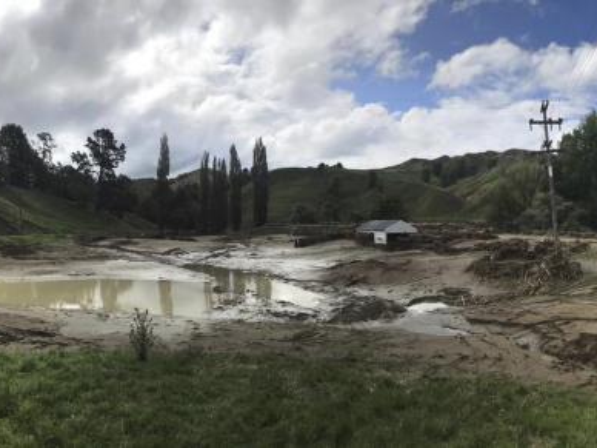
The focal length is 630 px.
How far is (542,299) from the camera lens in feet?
85.0

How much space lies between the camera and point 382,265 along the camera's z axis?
128ft

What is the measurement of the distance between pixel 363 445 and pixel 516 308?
52.3 feet

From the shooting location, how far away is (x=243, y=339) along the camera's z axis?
63.4 feet

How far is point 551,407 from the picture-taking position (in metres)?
11.8

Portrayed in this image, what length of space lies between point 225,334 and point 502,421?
10.8 metres

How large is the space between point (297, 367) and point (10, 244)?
59.3 metres

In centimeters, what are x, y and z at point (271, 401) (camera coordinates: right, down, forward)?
(-51, 333, 1181)

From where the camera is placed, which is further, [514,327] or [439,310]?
[439,310]

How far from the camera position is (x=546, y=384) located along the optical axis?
13.9 meters

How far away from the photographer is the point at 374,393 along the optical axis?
1242 cm

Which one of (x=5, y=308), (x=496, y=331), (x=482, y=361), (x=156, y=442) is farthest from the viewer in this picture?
(x=5, y=308)

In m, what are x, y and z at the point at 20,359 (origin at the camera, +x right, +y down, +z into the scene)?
(-6.13, 2.99, 13.47)

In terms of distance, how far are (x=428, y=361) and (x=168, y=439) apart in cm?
836

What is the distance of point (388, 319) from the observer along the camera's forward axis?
79.2 feet

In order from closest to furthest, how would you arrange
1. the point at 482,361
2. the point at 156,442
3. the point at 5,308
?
1. the point at 156,442
2. the point at 482,361
3. the point at 5,308

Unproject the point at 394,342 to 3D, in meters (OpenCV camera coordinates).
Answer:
(2.81, 3.49, 18.74)

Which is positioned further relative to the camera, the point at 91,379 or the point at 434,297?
the point at 434,297

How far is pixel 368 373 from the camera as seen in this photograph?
14.3 meters

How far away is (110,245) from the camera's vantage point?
76.5 metres

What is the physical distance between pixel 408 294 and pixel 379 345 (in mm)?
13736

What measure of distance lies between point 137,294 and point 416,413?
27.2 m

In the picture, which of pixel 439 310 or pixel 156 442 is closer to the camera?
pixel 156 442
